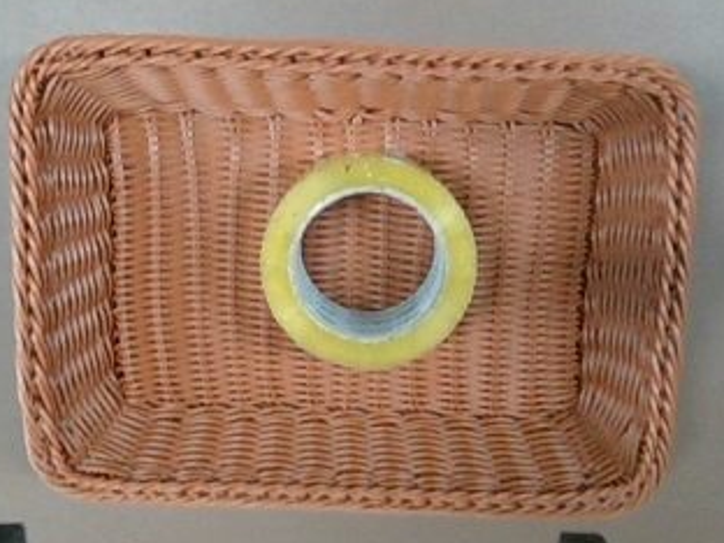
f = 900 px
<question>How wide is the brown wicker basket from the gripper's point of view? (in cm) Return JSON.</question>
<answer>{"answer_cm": 24.3}</answer>
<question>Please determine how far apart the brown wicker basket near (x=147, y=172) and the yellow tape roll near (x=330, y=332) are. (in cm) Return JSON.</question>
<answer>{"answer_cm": 14.0}</answer>
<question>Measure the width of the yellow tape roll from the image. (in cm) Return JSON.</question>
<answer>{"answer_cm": 11.1}</answer>
